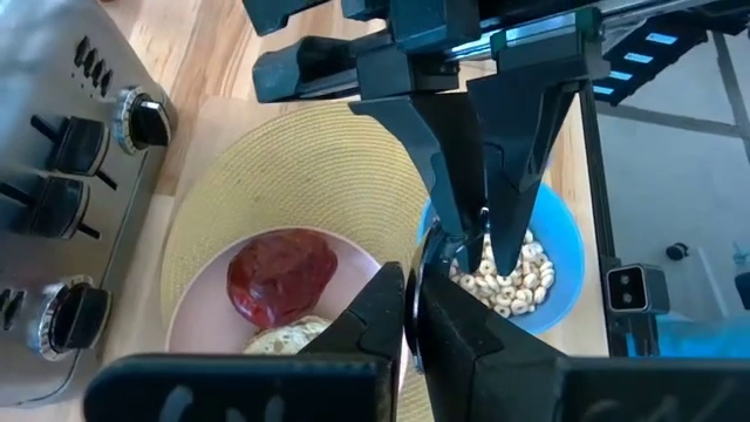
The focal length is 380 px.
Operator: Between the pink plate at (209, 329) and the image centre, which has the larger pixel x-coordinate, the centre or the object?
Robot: The centre.
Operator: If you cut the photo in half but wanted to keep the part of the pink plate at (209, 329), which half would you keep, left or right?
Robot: Left.
